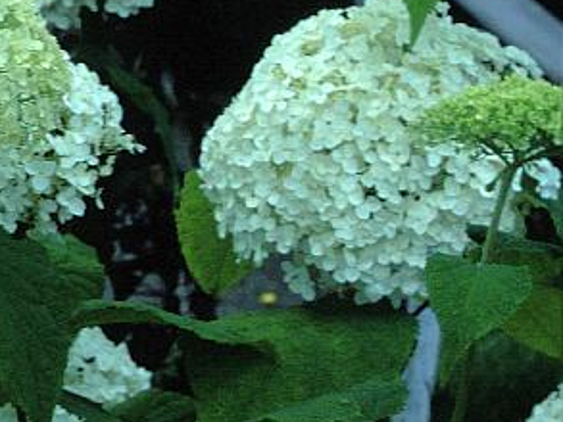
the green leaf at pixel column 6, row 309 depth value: 1.70 meters
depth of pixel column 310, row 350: 1.88 meters
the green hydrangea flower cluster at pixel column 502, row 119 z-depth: 1.75 meters
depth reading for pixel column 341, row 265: 1.89 meters
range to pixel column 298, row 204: 1.90 meters
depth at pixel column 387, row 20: 1.96 meters
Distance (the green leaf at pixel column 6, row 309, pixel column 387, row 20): 0.39 meters
